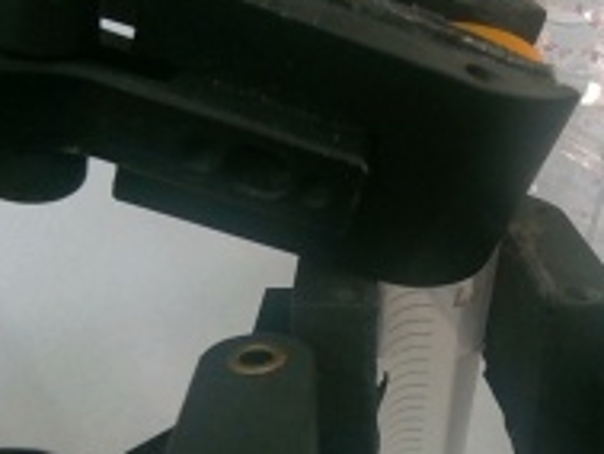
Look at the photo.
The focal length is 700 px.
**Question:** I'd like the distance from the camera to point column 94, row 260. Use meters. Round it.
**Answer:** 0.27 m

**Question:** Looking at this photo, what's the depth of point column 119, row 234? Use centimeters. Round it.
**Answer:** 28 cm

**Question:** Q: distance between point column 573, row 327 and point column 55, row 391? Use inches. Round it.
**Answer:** 7 in

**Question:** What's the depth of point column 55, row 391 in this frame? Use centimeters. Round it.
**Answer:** 23 cm

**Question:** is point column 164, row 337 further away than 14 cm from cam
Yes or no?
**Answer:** Yes

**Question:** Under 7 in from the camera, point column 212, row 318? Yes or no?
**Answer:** No

